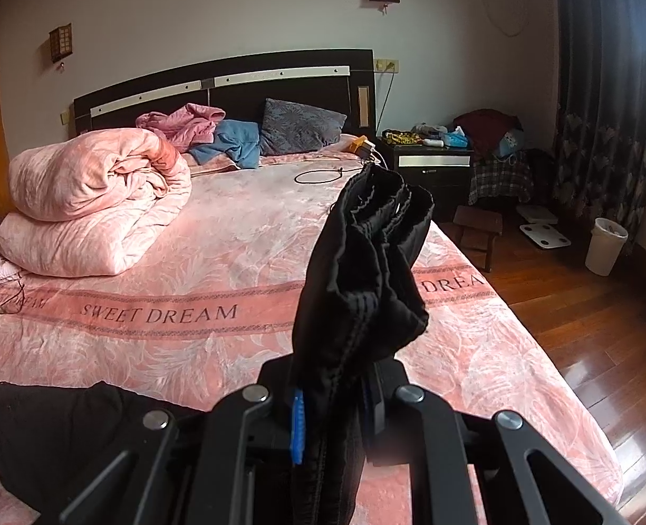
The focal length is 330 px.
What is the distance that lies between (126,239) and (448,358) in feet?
2.80

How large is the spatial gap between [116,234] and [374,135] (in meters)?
1.59

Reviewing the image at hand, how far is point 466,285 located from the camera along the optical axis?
2.216ft

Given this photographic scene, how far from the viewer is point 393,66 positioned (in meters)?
1.72

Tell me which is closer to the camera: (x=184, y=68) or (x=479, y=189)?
(x=184, y=68)

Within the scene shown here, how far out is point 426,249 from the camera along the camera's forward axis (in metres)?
0.81

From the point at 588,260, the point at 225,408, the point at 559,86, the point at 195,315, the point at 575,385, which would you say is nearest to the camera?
the point at 225,408

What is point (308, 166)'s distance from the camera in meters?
1.45

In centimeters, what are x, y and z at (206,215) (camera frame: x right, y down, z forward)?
(-39.2, -15.6, 104.0)

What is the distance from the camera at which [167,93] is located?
5.263 ft

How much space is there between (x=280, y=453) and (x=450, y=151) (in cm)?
190.9

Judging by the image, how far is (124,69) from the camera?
1.49 metres

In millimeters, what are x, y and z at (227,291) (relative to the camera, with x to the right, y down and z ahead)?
(-210, 64, 687)

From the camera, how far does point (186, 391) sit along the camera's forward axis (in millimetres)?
466

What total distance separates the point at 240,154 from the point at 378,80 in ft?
3.27

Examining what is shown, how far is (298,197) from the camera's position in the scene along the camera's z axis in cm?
112.3

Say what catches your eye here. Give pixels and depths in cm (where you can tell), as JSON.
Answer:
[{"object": "folded pink quilt", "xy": [88, 203], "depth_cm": 70.9}, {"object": "headboard", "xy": [225, 87], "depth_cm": 163.9}, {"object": "pants", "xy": [367, 266]}, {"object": "cable", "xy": [320, 177]}, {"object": "nightstand", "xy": [431, 166], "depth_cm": 171.0}]

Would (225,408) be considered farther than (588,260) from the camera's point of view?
No
